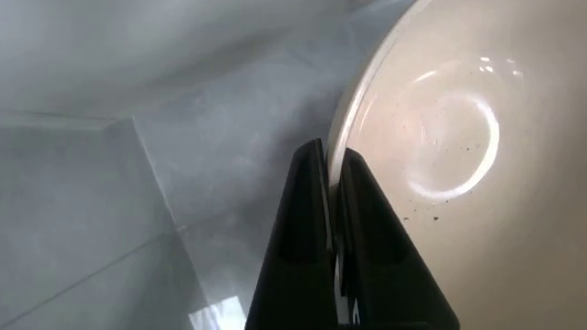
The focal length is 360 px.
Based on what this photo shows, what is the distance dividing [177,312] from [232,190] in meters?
0.238

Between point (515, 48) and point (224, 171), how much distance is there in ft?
1.915

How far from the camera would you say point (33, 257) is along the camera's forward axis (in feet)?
1.317

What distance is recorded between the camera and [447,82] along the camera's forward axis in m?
0.169

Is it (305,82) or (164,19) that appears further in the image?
(305,82)

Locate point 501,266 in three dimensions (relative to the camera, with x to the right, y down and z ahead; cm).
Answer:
(10.1, 4.9, 17.0)

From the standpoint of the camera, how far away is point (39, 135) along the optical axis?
0.474 m

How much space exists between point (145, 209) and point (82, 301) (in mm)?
215

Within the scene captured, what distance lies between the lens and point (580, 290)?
0.497 ft

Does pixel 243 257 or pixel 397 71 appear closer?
pixel 397 71

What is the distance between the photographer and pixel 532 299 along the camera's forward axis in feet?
0.517

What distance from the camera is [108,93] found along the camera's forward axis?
1.578 ft

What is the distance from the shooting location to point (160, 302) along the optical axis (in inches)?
23.16

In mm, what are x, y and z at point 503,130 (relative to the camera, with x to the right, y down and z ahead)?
(105, -17, 176)

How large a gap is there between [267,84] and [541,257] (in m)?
0.560

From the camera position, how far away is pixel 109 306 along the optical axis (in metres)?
0.480

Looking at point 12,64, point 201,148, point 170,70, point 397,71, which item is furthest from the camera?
point 201,148

